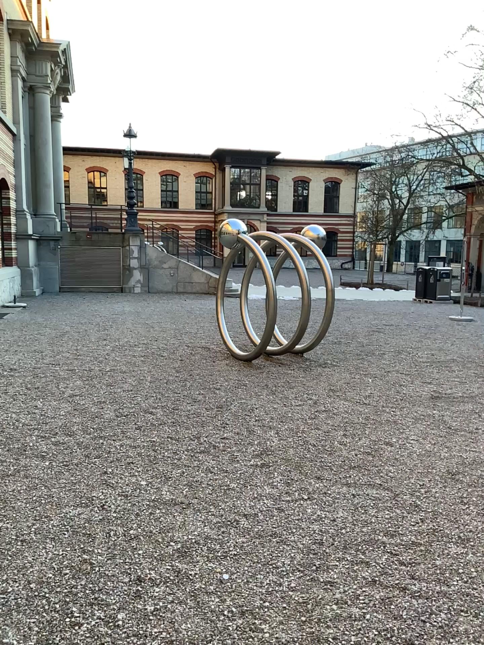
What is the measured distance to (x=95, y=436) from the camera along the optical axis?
457cm

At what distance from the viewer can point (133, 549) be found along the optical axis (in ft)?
9.56

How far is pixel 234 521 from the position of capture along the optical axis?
325 cm

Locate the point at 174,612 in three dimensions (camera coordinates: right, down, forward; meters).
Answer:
(-0.30, 1.35, 2.43)

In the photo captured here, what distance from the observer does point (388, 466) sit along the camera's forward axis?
4.16 meters

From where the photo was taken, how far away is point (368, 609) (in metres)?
2.47

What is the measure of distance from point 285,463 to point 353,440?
794 millimetres

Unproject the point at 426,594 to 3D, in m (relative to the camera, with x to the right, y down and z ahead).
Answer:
(0.90, 1.36, 2.59)

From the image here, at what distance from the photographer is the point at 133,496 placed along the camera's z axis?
353cm

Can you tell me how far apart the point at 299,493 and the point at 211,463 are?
0.78 metres

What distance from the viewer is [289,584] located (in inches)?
105

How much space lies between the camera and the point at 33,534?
121 inches

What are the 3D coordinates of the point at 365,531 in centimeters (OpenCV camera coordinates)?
(74, 129, 318)

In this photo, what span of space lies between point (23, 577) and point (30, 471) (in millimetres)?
1315

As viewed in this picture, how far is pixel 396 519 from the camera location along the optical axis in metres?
3.34
